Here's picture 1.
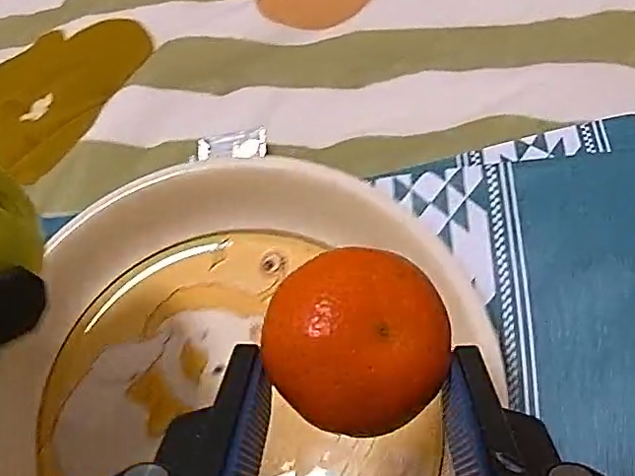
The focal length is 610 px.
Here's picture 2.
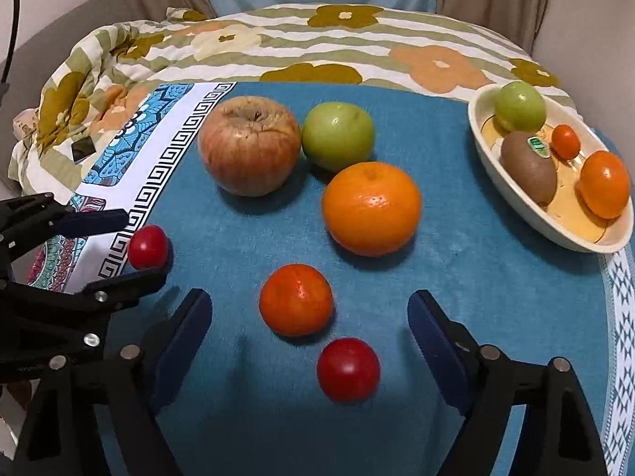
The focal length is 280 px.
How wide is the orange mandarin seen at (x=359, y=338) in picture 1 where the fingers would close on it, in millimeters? about 34 mm
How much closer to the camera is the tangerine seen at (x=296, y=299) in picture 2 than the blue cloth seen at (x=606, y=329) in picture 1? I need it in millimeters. 72 mm
